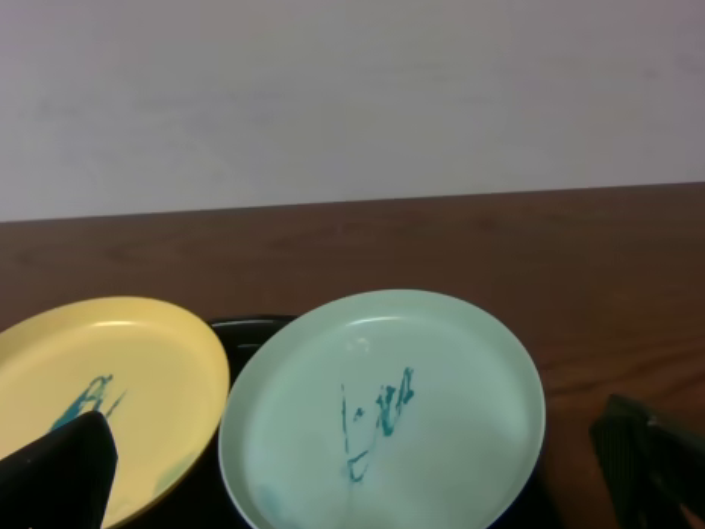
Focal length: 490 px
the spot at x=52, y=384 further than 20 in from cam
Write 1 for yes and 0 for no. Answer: 0
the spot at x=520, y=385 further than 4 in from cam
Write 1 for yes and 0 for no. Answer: 1
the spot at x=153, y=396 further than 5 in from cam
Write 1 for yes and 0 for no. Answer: 1
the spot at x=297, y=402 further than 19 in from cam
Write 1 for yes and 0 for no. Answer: 0
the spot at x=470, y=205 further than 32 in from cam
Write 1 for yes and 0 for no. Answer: 0
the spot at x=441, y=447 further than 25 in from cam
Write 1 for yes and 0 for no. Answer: 0
